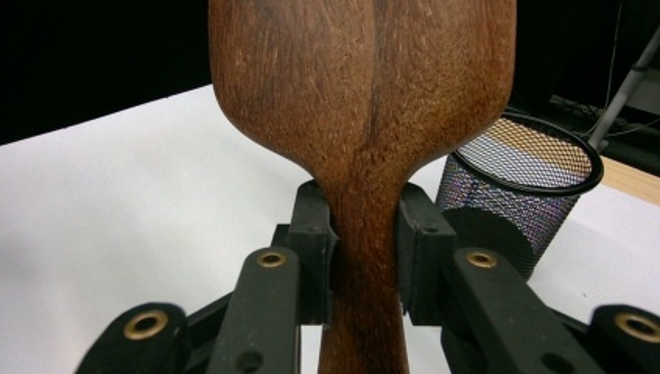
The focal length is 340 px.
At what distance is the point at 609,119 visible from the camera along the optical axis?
1.29 m

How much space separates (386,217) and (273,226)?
0.22m

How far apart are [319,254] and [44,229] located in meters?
0.32

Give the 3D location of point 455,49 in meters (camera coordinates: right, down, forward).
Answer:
(0.026, -0.029, 0.070)

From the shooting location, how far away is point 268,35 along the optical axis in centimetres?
7.2

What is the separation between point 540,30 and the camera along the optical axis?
1.33 metres

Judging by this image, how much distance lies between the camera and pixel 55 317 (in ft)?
0.74

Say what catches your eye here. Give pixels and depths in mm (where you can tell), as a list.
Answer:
- handle [363,257]: 80 mm
- mesh cup [505,194]

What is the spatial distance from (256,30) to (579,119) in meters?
2.03

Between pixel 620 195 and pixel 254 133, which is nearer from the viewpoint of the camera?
pixel 254 133

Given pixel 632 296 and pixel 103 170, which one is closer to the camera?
pixel 632 296

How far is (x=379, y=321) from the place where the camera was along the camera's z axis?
0.08 meters

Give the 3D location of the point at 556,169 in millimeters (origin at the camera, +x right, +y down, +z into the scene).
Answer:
(151, -11, 223)

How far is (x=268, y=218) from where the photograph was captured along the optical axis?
0.30 m

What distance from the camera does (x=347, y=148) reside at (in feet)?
0.24

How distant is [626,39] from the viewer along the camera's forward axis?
1.31 meters

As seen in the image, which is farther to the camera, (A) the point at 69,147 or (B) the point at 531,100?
(B) the point at 531,100

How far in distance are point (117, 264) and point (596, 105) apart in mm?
1996
